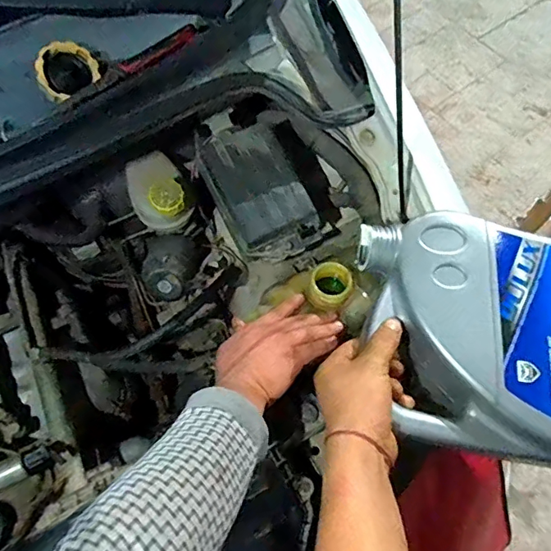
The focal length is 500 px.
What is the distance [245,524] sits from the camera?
0.506 m

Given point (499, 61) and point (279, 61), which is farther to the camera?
point (499, 61)

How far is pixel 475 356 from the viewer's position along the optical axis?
44.1 cm

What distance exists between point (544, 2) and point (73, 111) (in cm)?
247.3

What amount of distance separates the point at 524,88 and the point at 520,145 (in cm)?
31.5

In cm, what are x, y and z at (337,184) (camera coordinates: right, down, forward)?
(9.1, -13.4, 72.6)

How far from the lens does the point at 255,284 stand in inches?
29.19

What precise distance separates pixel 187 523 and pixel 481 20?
2525mm

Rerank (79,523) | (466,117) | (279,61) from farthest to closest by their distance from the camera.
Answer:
(466,117)
(279,61)
(79,523)

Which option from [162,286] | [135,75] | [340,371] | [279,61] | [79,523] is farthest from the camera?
[162,286]

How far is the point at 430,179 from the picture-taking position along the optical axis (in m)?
0.666

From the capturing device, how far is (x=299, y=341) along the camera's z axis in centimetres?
55.5

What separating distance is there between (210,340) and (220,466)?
536 millimetres

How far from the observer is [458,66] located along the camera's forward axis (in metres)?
2.024

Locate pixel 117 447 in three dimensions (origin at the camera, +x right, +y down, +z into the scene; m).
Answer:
(-0.257, 0.280, 0.807)

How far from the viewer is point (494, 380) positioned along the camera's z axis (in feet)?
1.417

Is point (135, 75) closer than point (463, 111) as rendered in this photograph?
Yes

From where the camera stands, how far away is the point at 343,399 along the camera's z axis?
42.1 centimetres

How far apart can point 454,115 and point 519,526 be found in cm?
144.0

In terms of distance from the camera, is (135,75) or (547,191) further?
(547,191)

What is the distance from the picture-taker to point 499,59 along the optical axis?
2.082m

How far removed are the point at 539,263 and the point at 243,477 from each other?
340mm

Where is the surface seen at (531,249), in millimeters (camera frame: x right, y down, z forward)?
(251, -25, 485)
